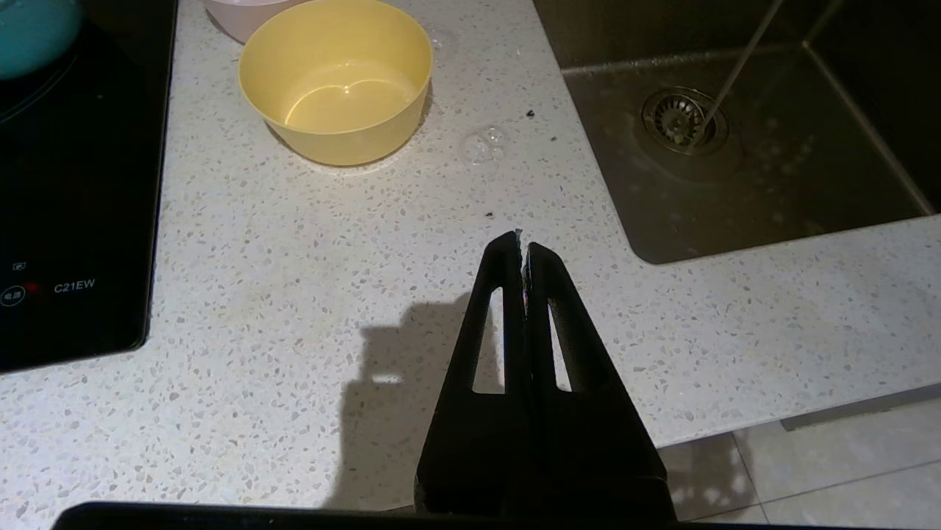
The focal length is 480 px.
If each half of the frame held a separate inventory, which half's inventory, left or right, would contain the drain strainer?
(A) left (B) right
(B) right
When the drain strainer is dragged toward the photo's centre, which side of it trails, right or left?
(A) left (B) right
(B) right
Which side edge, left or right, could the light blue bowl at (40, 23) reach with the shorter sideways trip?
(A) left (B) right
(A) left
